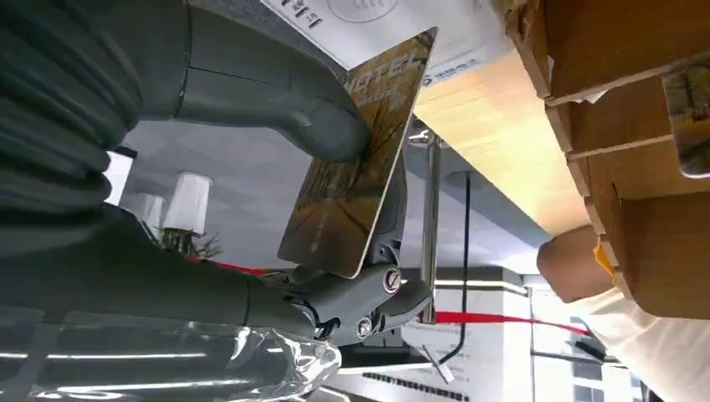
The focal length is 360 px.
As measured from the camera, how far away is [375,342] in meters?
1.134

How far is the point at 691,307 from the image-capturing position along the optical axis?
16.9cm

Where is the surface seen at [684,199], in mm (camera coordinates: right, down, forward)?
(167, -2, 183)

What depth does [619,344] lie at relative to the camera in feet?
1.648

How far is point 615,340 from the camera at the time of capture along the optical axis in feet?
1.652

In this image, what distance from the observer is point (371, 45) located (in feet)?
0.586

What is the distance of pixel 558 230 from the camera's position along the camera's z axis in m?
0.537

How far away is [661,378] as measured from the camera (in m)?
0.484

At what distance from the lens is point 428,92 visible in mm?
259

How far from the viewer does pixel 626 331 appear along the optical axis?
0.492 meters
